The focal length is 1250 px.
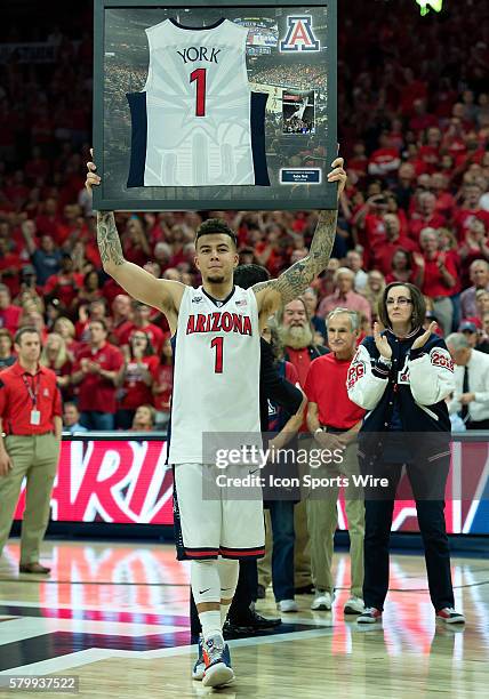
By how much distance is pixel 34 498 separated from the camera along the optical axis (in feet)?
39.1

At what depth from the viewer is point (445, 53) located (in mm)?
20219

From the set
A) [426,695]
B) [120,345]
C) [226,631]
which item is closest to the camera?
[426,695]

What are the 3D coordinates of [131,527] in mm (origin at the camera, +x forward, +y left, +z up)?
(13648, 1226, -1935)

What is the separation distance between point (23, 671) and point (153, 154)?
2.89 m

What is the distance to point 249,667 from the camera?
6.88 m

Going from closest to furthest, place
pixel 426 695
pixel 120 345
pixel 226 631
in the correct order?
1. pixel 426 695
2. pixel 226 631
3. pixel 120 345

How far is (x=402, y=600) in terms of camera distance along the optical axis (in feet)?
31.5

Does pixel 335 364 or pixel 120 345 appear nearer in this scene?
pixel 335 364

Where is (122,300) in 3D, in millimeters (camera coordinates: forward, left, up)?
(16547, 1607, 641)

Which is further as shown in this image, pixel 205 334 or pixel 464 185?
pixel 464 185

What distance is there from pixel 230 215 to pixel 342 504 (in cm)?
735

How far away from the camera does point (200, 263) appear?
682cm

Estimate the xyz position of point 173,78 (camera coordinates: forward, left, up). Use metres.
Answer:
(7.06, 0.40, 1.53)

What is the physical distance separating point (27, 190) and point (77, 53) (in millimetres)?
4144

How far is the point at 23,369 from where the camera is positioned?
1170 cm

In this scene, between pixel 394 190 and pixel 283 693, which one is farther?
pixel 394 190

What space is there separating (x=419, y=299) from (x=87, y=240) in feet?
38.4

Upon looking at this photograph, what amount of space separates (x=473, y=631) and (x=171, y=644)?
2.00 metres

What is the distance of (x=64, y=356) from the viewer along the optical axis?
16.0 meters

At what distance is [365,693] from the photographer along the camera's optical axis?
6.11m

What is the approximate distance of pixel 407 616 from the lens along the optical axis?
877 centimetres

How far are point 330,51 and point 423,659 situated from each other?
3.44 metres
